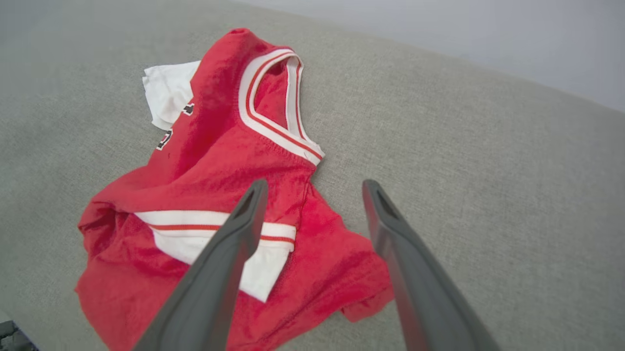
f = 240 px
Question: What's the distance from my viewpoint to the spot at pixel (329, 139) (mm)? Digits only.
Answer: 243

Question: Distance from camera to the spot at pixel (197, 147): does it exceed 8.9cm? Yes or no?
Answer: yes

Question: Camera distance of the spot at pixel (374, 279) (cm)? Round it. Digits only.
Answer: 16

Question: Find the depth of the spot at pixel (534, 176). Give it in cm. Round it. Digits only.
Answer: 22

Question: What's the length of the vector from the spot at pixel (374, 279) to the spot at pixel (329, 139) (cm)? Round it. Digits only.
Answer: 14

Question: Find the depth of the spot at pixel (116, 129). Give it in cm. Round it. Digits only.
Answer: 26

